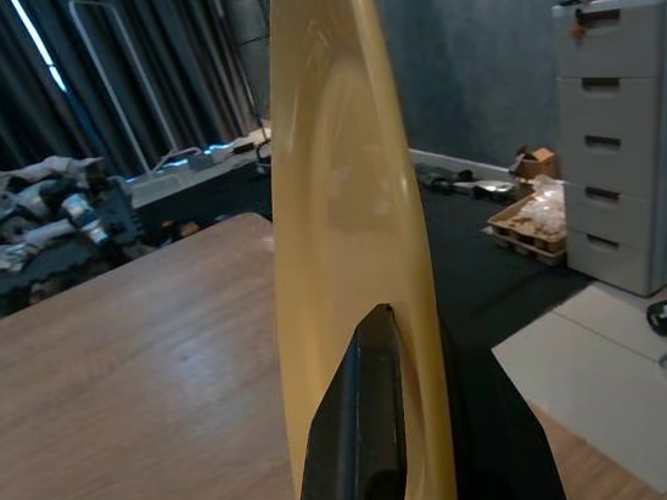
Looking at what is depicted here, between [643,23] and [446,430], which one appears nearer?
[446,430]

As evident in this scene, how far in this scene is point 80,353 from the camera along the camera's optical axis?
390 millimetres

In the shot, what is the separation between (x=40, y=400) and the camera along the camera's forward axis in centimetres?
34.5

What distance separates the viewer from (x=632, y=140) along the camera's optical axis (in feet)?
3.589

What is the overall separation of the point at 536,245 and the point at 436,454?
61.02 inches

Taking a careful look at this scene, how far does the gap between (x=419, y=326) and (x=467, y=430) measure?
0.016m

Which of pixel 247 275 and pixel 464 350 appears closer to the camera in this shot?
pixel 464 350

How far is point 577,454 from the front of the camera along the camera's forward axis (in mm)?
204

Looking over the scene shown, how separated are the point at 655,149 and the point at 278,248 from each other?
1.137 meters

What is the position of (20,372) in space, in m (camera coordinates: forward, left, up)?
(0.388, 0.238, -0.094)

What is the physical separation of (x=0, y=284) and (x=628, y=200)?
1678 millimetres

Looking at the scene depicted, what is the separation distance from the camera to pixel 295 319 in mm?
205

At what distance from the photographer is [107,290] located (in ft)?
1.609

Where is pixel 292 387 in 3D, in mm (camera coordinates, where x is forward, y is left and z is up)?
(210, 17, -58)

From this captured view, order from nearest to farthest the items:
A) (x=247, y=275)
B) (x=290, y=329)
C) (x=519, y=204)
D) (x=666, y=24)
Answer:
(x=290, y=329)
(x=247, y=275)
(x=666, y=24)
(x=519, y=204)

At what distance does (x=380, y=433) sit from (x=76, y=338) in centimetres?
41.2

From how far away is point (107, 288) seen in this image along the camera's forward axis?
49.4 cm

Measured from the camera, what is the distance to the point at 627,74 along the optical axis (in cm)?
103.8

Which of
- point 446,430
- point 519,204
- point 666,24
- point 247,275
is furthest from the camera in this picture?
point 519,204

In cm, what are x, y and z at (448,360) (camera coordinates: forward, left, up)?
(7.6, -1.8, -1.7)

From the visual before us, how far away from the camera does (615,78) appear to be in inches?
42.07

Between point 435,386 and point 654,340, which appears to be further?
point 654,340
